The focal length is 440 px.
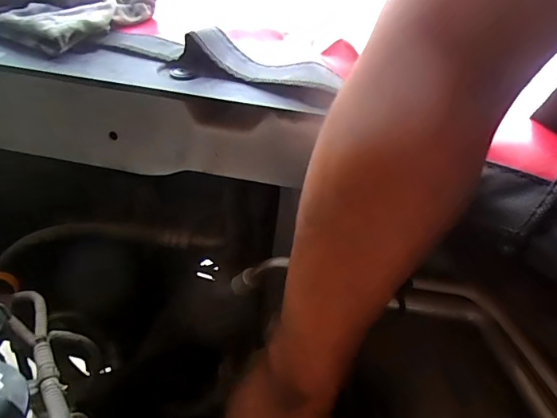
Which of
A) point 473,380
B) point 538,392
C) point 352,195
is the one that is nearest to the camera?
point 352,195

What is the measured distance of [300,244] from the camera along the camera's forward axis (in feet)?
0.90

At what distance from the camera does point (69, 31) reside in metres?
0.33

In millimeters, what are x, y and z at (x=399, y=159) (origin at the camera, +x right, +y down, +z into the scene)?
(60, -25, 229)

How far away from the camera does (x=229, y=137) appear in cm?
32.3

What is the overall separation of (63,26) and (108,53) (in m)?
0.04

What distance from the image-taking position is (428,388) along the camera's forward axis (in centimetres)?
34.0

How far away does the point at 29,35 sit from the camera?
335 millimetres

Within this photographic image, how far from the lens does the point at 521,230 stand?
0.801ft

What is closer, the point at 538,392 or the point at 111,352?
the point at 538,392

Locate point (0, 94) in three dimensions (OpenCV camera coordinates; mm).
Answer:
(-221, -91, 337)

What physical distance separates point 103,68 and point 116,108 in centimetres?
3.1

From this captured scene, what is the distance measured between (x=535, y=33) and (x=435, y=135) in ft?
0.18

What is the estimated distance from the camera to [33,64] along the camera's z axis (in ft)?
1.03

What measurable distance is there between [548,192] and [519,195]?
13 mm

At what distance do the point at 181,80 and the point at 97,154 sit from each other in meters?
0.10

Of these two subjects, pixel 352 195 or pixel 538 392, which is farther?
pixel 538 392

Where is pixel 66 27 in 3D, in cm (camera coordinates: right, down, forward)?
(-16.3, -14.0, 33.2)

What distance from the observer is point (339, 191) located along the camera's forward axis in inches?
9.64

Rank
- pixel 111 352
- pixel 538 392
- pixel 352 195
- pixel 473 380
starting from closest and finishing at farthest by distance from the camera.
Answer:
pixel 352 195 < pixel 538 392 < pixel 473 380 < pixel 111 352

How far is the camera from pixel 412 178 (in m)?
0.23

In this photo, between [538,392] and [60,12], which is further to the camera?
[60,12]

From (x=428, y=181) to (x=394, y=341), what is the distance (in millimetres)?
171
